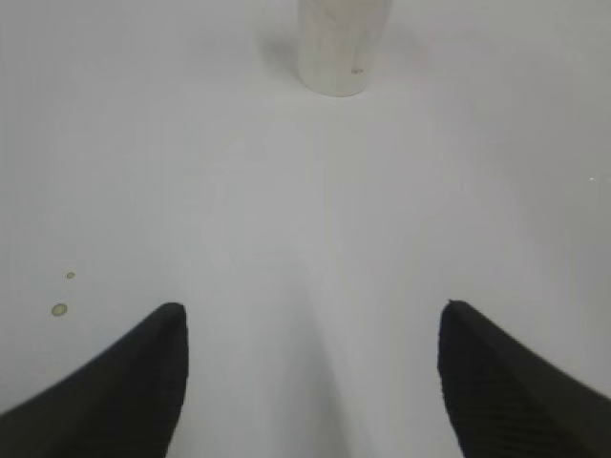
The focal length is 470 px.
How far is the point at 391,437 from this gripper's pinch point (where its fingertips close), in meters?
0.09

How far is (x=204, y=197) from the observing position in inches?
10.15

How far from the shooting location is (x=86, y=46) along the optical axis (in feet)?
1.13

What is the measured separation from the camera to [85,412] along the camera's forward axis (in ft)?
0.24

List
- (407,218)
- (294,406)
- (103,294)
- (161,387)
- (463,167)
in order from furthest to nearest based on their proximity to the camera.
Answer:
1. (463,167)
2. (407,218)
3. (103,294)
4. (294,406)
5. (161,387)

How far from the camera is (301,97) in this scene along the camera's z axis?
0.33 metres

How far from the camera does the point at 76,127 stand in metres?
0.28

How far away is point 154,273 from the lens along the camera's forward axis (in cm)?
22.2

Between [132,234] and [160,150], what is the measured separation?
0.211 feet

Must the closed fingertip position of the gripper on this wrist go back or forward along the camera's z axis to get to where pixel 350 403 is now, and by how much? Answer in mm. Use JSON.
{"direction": "forward", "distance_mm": 70}

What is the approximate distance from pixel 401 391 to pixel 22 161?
23.1cm

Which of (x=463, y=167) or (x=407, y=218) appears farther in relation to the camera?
(x=463, y=167)

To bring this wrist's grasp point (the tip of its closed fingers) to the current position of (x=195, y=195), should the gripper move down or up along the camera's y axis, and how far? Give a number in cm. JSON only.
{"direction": "up", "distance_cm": 4.2}

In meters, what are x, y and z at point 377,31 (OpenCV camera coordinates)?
(0.047, -0.119, 0.308)

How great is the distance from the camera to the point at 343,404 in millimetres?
190

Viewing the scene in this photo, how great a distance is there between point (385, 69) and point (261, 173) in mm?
155

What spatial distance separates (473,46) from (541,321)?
267 millimetres

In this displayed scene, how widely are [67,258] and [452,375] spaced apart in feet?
0.61

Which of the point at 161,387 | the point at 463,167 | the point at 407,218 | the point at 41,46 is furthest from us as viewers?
the point at 41,46

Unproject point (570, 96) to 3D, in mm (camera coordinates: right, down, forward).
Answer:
(203, -90, 364)

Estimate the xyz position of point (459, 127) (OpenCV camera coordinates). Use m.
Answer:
(0.106, -0.060, 0.324)

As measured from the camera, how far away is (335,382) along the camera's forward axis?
19.6 centimetres

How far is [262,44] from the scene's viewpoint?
37.3 cm

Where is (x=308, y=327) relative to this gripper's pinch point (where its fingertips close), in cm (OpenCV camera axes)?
(-0.1, 1.9, 9.1)

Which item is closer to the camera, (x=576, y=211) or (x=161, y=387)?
(x=161, y=387)

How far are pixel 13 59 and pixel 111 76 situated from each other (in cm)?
6.8

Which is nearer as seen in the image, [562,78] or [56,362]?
[56,362]
